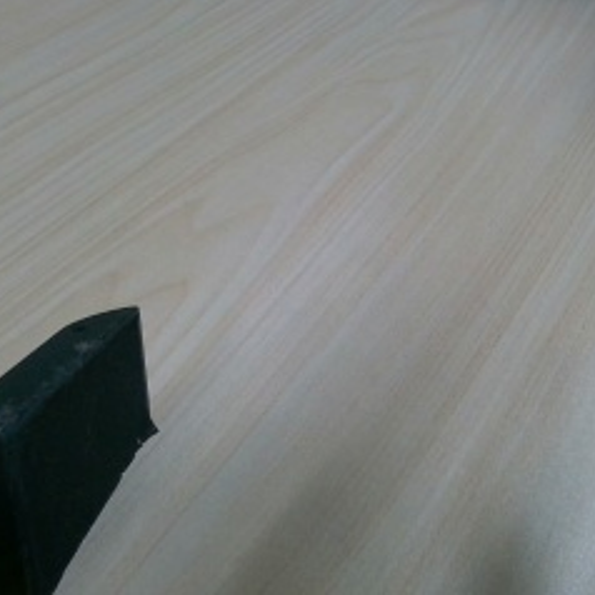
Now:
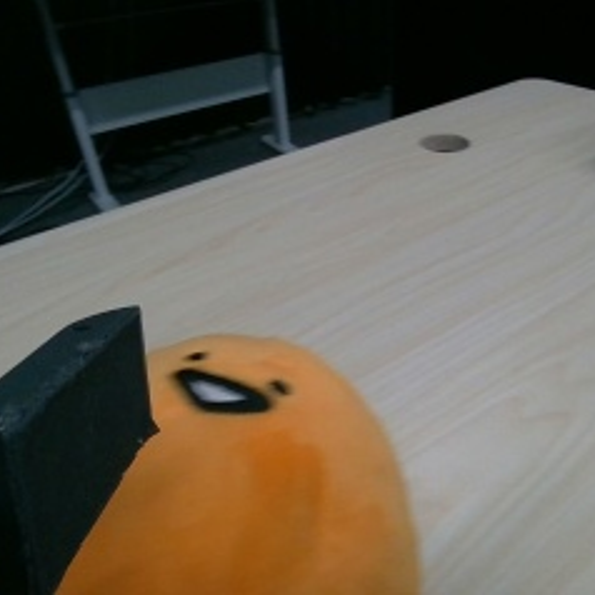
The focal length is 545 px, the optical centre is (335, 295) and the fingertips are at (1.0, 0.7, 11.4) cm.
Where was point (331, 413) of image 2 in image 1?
out of view
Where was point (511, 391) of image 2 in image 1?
[107, 265]
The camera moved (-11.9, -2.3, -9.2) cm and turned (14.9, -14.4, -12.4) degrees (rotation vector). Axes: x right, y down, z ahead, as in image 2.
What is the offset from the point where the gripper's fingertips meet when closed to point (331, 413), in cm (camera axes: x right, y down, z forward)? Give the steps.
Match in image 1: out of view, so can't triangulate
Estimated depth ≈ 15.7 cm
Right of the camera = (x - centre x) * depth / focal length = (331 - 335) * 15.7 / 545 = -0.1 cm
Down from the camera = (y - centre y) * depth / focal length = (413 - 295) * 15.7 / 545 = 3.4 cm
Offset = (right, down, depth) - fingertips = (-0.1, 3.4, 15.7) - (1.0, 0.7, 11.4) = (-1.1, 2.7, 4.3) cm
Between the fingers? no
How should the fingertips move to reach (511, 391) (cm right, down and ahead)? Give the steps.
Match in image 1: (107, 265)
Lens distortion: small
Corrected for the turn = (107, 265) rotated by (-14.9, 14.4, 12.4) degrees = (250, 373)
Shift in x = 250 - 511 = -261 px
Pixels from centre = 250 - 335 = -85 px
Depth = (focal length * move right - pixels from centre * move ahead) / shift = (545 * (-11.9) - (-85) * (-9.2)) / (-261) = (-6485.5 - 782) / (-261) = -7267.5 / (-261) = 27.8 cm
Right of the camera = (x - centre x) * depth / focal length = (511 - 335) * 27.8 / 545 = 9.0 cm
Down from the camera = (y - centre y) * depth / focal length = (391 - 295) * 27.8 / 545 = 4.9 cm
Offset = (right, down, depth) - fingertips = (9.0, 4.9, 27.8) - (1.0, 0.7, 11.4) = (8.0, 4.2, 16.4) cm
Between the fingers? no
